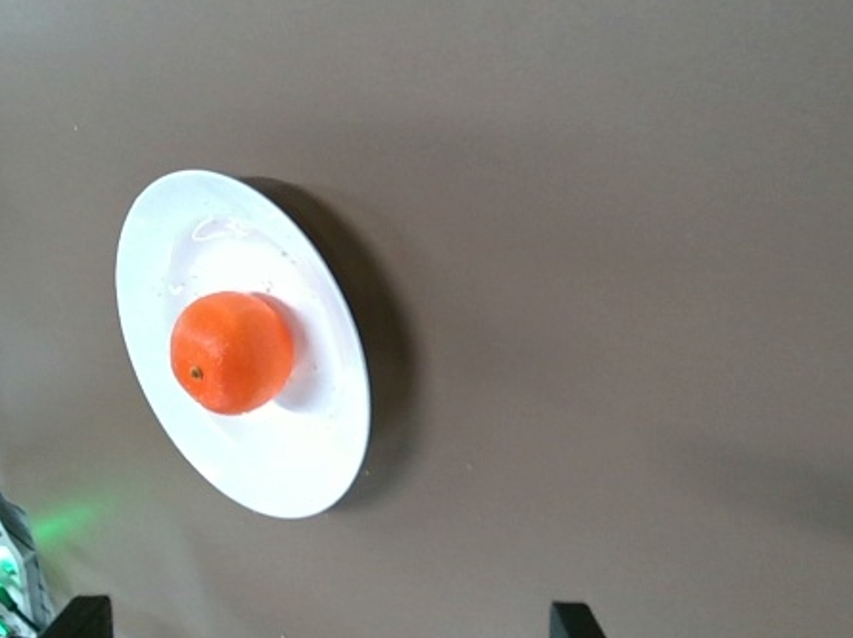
To get the orange near x=230, y=345 more centred, should the arm rotate the camera a bit left?
yes
Which way does the plate near x=200, y=234 travel if it's shoved inward, toward the photo's middle, left or right?
right
